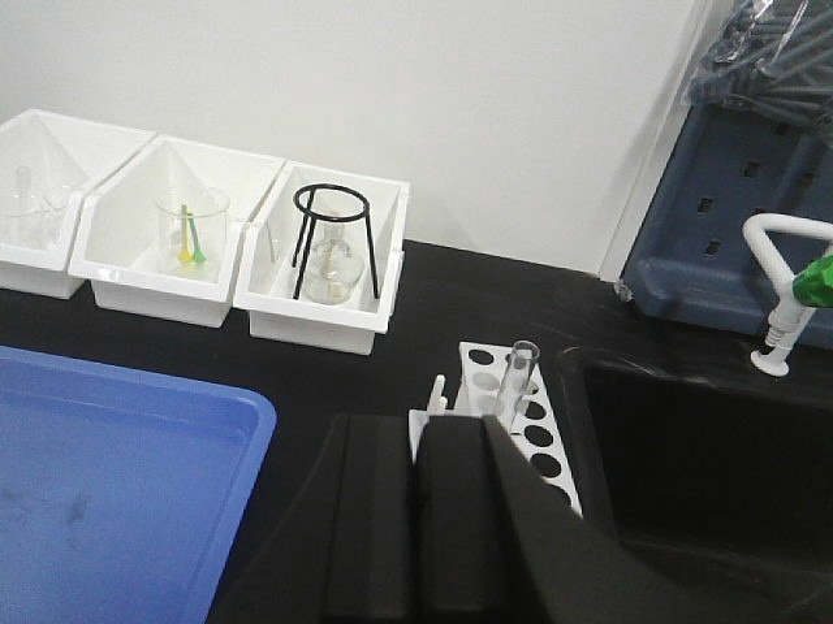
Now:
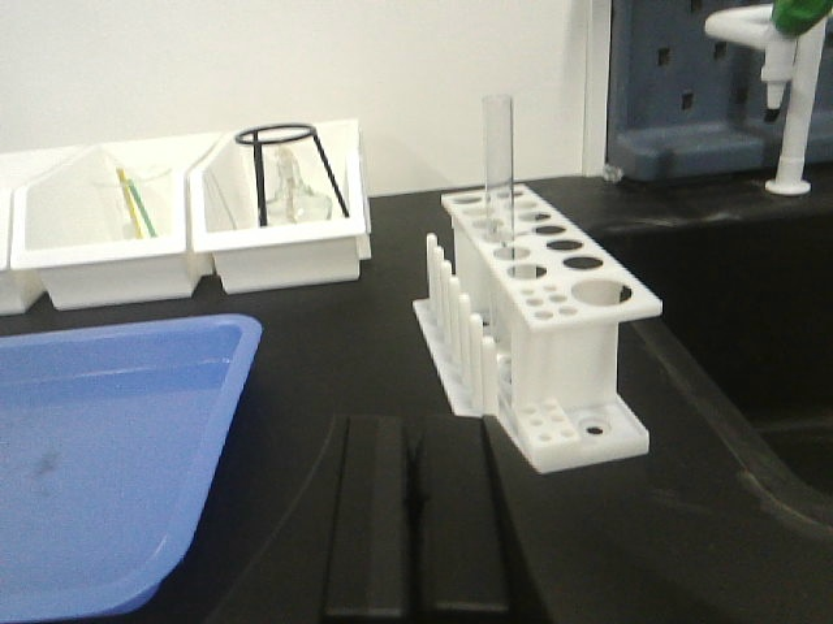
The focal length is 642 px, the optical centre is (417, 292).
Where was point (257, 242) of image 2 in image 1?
[288, 312]
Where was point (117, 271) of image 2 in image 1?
[161, 294]
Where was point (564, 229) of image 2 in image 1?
[550, 434]
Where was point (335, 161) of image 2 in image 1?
[378, 214]
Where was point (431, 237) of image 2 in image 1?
[440, 381]
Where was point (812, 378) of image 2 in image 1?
[730, 522]
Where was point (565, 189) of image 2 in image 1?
[576, 294]
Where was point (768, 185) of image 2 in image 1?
[753, 355]
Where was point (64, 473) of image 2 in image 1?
[90, 526]
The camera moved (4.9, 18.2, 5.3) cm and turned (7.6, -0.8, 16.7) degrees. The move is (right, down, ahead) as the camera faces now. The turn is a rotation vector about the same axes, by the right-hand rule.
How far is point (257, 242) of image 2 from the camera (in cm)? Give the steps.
Same point in image 1: (288, 312)
Lens distortion: small
Without the rotation = (288, 312) rotated by (-7.6, 0.8, -16.7) degrees = (319, 432)
Shift in y = 432 − 242 = 190 px
Pixels from centre = 432 − 292 = 140 px
Depth = (focal length × move down − pixels from centre × move ahead) ÷ shift = (642 × 18.2 − 140 × 5.3) ÷ 190 = (11684.4 − 742) ÷ 190 = 10942.4 ÷ 190 = 57.6 cm
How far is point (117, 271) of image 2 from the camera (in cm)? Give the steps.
Same point in image 1: (161, 294)
Lens distortion: small
Without the rotation = (161, 294) rotated by (-7.6, 0.8, -16.7) degrees = (191, 452)
Shift in y = 452 − 271 = 181 px
Pixels from centre = 452 − 292 = 160 px
Depth = (focal length × move down − pixels from centre × move ahead) ÷ shift = (642 × 18.2 − 160 × 5.3) ÷ 181 = (11684.4 − 848) ÷ 181 = 10836.4 ÷ 181 = 59.9 cm
